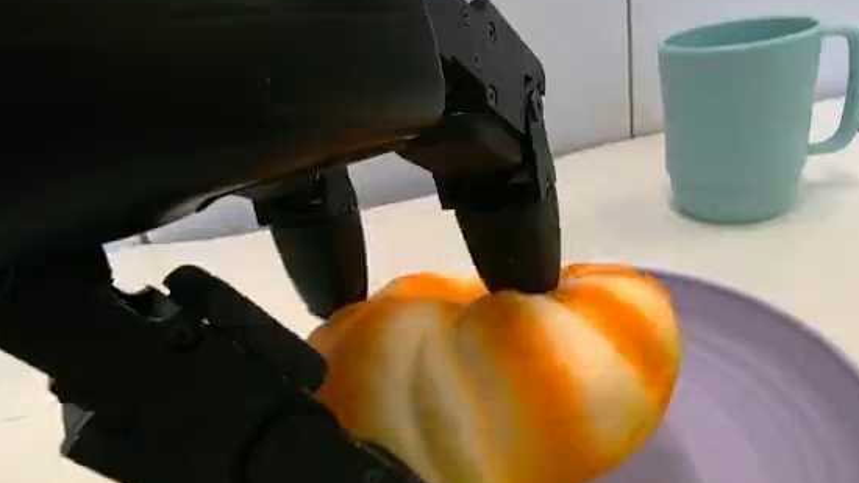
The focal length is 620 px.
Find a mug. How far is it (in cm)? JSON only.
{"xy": [737, 82], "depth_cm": 32.6}
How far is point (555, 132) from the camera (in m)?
0.533
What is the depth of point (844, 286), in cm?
29.5
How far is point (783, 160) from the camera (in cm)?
34.7
